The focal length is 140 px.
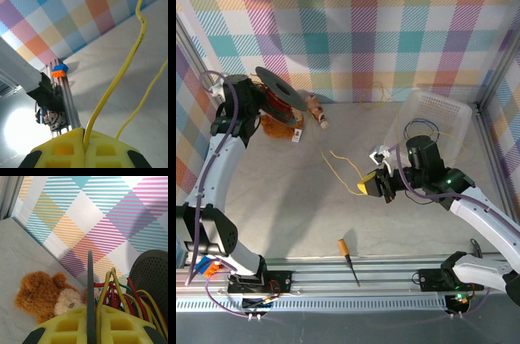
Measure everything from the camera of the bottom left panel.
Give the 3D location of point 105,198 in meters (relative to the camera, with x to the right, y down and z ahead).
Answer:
(0.052, -0.149, 0.331)

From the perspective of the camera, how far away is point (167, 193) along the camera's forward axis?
0.270m

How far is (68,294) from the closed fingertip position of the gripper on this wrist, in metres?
0.281

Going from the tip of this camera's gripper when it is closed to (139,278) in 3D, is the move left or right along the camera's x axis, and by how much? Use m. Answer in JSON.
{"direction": "right", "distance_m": 0.063}

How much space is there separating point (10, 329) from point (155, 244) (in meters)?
0.414

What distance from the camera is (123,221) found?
0.340 meters

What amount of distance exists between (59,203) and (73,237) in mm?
105

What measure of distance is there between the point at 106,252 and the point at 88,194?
169mm

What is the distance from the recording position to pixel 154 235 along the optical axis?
32.6cm

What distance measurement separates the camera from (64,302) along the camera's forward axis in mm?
352

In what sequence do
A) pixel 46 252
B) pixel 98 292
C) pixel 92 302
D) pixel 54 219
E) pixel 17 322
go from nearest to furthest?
pixel 92 302
pixel 17 322
pixel 54 219
pixel 98 292
pixel 46 252

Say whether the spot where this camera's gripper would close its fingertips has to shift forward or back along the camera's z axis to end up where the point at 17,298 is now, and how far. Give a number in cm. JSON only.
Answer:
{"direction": "forward", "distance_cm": 22.2}

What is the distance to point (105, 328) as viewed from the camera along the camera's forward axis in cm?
6.3

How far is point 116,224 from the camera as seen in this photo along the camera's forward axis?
354 mm

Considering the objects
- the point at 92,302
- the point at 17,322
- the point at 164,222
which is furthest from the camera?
the point at 17,322

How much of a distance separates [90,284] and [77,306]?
0.309m

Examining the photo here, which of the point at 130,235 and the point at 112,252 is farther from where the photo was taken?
the point at 112,252

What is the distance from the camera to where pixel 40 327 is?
65 mm

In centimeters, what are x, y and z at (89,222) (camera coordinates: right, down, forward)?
(1.5, -10.6, 38.5)

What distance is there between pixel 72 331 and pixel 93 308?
1.4 centimetres

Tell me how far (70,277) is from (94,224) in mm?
226

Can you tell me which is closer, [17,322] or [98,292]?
[17,322]

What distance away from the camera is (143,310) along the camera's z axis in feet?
0.395

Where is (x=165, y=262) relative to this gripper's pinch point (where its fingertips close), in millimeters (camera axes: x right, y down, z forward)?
(66, -33, 25)

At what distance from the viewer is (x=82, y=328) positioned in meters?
0.063

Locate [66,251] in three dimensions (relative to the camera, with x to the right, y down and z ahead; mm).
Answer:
(-62, -31, 486)

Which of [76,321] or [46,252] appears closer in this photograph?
[76,321]
